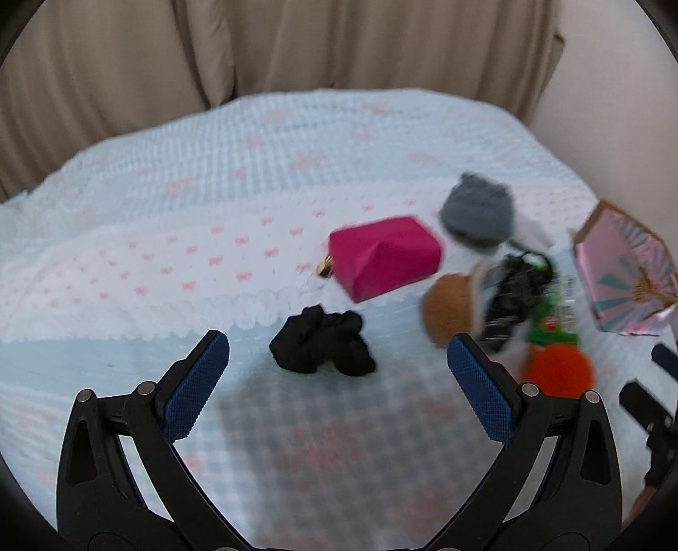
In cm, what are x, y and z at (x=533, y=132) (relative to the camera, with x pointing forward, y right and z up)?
(70.2, 76.3, 51.4)

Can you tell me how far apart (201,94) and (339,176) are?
0.512 meters

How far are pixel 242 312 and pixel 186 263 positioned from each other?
3.79 inches

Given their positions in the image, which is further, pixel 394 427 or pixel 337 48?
pixel 337 48

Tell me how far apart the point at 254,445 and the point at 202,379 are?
0.414ft

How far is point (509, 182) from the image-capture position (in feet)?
1.403

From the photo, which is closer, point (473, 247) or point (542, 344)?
point (542, 344)

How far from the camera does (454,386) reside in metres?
0.198

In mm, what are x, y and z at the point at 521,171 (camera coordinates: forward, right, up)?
(467, 425, 213)

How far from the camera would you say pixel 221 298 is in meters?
0.236

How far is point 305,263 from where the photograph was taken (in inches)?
10.84

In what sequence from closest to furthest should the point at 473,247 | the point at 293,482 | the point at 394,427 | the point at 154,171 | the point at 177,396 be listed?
1. the point at 177,396
2. the point at 293,482
3. the point at 394,427
4. the point at 473,247
5. the point at 154,171

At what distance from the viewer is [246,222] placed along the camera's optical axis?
0.306 m

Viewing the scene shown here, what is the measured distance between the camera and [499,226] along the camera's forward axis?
259mm

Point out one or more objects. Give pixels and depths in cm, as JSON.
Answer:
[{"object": "black scrunchie", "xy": [324, 346], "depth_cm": 18.9}, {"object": "bed cover", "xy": [170, 191], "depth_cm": 33.4}, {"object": "brown ball", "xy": [445, 314], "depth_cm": 21.1}, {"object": "pink pouch", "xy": [384, 257], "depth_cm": 23.4}]

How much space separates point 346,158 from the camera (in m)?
0.414

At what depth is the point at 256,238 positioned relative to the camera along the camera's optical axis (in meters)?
0.290

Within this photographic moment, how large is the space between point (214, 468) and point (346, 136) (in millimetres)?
523
